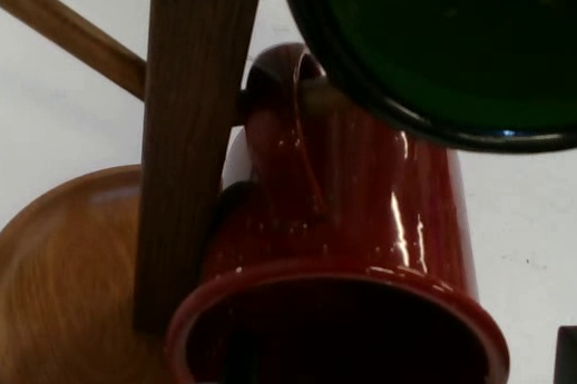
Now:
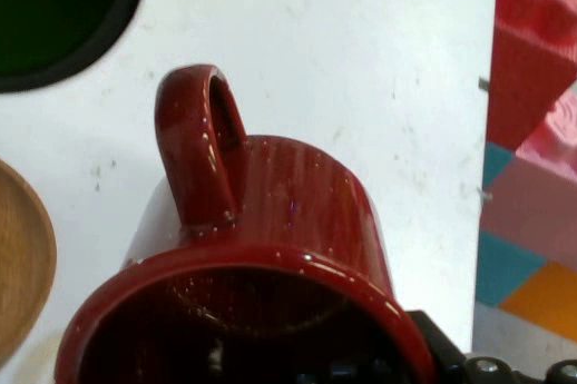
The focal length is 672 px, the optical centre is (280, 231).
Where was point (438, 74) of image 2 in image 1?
out of view
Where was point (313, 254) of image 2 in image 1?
moved
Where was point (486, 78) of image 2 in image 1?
out of view
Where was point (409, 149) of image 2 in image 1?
out of view
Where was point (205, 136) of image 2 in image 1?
moved
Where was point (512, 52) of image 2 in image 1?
out of view
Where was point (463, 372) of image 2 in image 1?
on the gripper
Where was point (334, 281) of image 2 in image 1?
moved
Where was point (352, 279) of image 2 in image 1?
moved
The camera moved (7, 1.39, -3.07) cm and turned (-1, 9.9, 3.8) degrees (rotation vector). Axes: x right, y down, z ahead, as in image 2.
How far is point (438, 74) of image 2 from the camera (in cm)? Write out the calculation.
In image 1: out of view, so can't triangulate
Depth by eye ≈ 53.0 cm
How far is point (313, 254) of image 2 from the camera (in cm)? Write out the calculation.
In image 1: it moved, so can't triangulate
Depth by eye ≈ 13.8 cm
